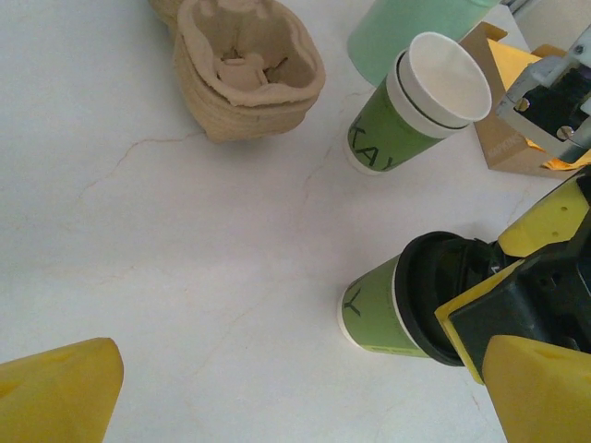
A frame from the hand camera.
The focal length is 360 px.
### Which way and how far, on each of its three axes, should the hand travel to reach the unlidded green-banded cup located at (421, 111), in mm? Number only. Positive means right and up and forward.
+98, +25, +233

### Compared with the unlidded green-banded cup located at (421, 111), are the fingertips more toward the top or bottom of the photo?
bottom

